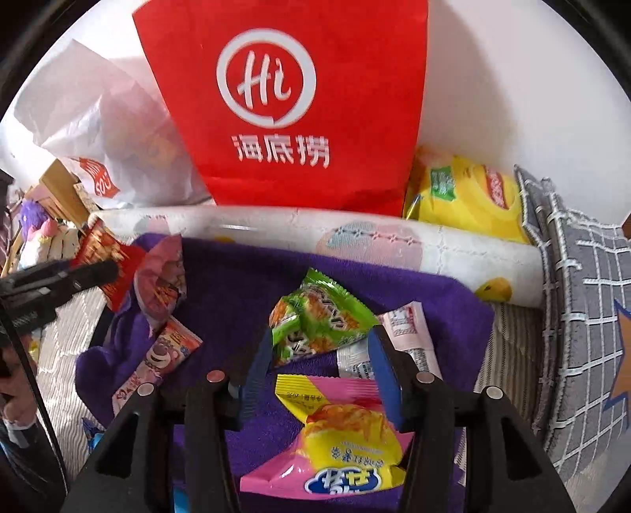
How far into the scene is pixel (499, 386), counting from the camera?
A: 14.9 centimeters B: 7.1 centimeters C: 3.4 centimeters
A: 14.9 centimeters
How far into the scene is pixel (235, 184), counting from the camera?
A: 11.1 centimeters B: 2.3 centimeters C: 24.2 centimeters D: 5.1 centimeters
C: 24.2 centimeters
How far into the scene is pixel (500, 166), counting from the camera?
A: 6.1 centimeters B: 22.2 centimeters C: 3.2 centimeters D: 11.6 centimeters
B: 22.2 centimeters
